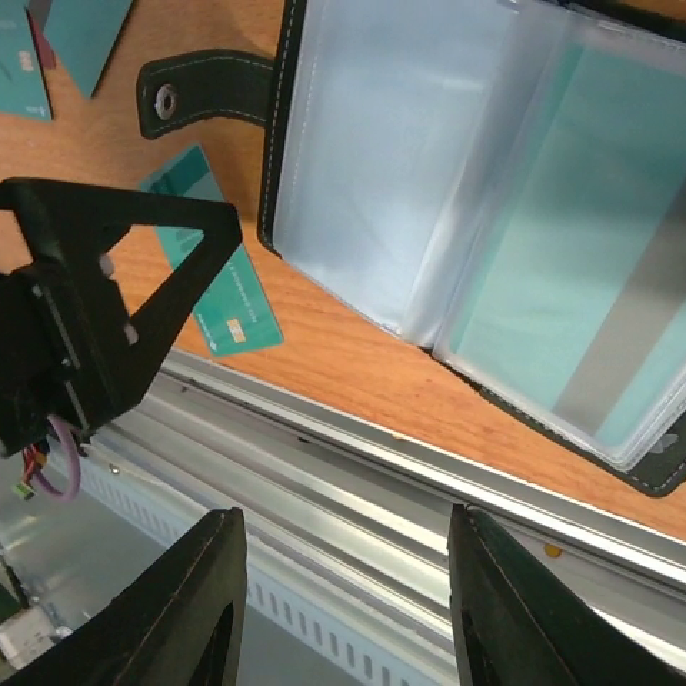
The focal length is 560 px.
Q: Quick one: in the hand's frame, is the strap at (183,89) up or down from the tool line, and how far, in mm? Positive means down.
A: -66
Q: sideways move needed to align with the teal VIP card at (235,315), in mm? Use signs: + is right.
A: -49
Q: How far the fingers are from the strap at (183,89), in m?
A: 0.14
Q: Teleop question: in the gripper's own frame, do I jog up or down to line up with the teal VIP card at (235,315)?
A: down
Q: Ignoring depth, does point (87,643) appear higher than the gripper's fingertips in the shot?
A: no
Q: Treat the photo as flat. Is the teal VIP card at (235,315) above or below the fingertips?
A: above
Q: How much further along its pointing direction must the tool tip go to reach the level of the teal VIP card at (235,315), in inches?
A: 6
